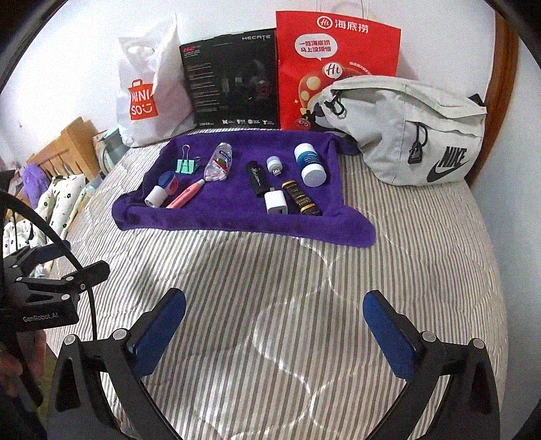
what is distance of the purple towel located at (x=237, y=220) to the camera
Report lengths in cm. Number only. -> 25.4
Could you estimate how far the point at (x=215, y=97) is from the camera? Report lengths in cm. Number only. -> 38.6
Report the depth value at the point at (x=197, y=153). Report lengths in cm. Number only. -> 38.7
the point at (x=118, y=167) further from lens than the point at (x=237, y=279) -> Yes.
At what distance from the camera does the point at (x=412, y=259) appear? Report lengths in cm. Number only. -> 24.0
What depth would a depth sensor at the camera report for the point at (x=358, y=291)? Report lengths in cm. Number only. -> 22.3
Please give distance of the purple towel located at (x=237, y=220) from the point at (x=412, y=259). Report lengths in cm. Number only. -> 24.5
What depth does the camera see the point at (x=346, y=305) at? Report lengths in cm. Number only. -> 21.4
